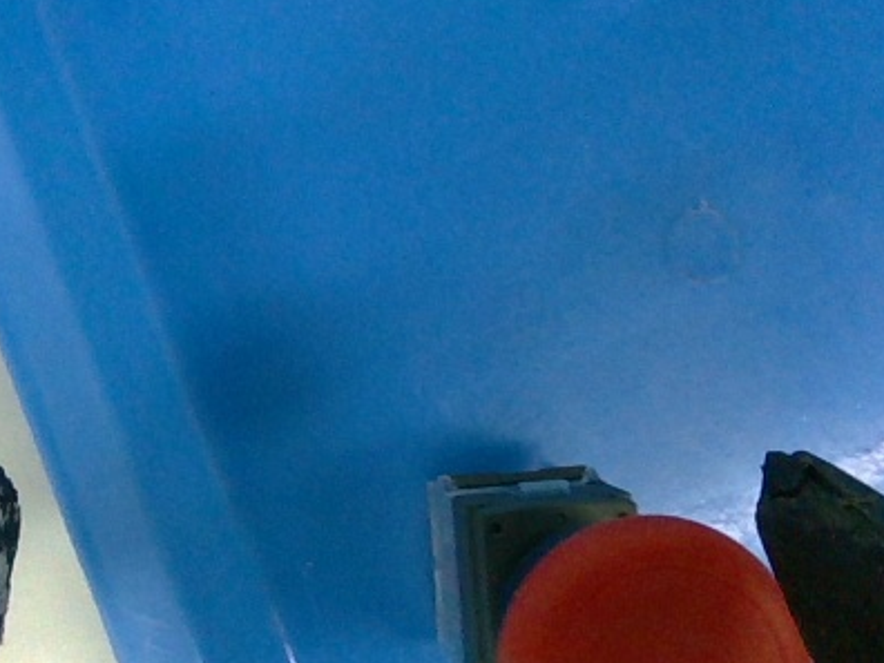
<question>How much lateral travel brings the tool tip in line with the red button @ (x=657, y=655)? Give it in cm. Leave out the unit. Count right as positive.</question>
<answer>2.8</answer>
